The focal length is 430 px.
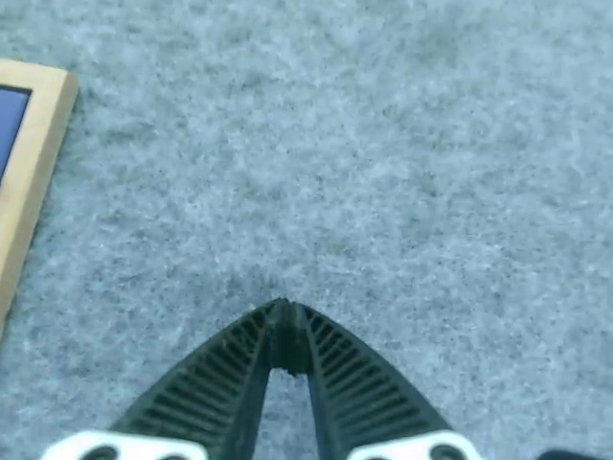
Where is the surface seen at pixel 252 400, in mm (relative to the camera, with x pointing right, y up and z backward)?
(-14, -37, -95)

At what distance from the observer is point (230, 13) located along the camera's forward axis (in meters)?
0.16

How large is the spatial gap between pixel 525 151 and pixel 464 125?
0.90 inches

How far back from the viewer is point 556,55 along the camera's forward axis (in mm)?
159

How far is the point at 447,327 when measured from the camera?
0.461 feet

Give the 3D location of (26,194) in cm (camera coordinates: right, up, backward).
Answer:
(-9.5, 1.2, -14.1)

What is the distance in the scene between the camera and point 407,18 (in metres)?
0.16

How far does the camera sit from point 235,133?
0.15 metres

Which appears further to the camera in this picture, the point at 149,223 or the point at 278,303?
the point at 149,223

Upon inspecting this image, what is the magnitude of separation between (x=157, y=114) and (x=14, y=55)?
5.9 cm

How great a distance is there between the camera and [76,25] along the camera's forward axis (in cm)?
16.0

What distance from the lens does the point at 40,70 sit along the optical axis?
0.15 meters

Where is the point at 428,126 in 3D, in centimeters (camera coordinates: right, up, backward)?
(3.9, 3.7, -15.3)

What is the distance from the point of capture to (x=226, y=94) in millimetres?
155

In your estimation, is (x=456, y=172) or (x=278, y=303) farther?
(x=456, y=172)

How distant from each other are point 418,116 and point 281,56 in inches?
2.14

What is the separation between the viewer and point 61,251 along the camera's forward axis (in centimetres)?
14.4

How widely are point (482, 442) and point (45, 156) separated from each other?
16.9 centimetres

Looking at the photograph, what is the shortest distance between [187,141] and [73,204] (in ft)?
0.14

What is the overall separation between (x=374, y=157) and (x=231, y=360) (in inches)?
3.36
